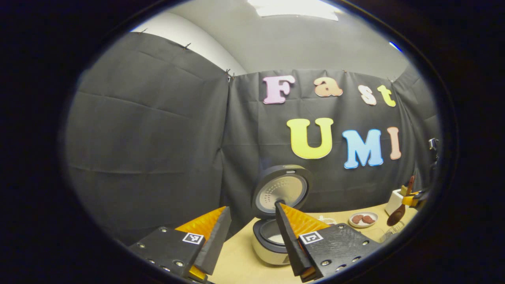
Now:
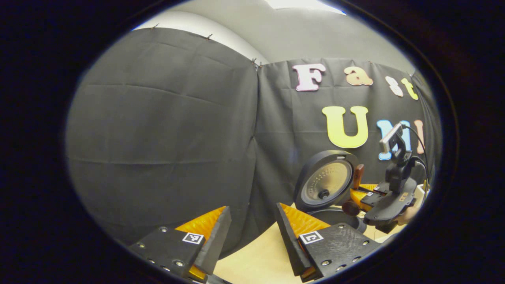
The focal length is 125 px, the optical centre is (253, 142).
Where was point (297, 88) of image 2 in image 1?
[265, 101]
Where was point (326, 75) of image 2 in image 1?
[294, 87]
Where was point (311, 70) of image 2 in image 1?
[280, 82]
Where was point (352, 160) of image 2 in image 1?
[304, 174]
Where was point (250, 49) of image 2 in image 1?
[228, 59]
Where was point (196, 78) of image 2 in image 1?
[168, 91]
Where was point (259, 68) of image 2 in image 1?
[231, 79]
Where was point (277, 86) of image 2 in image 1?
[246, 99]
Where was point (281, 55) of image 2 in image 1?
[257, 65]
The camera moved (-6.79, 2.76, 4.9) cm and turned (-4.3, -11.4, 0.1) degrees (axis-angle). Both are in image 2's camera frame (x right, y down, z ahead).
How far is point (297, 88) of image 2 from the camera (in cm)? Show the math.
In image 1: (265, 101)
Lens distortion: too large to triangulate
Depth by eye ≈ 90.4 cm
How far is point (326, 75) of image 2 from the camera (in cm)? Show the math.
In image 1: (294, 87)
Lens distortion: too large to triangulate
Depth by eye ≈ 79.1 cm
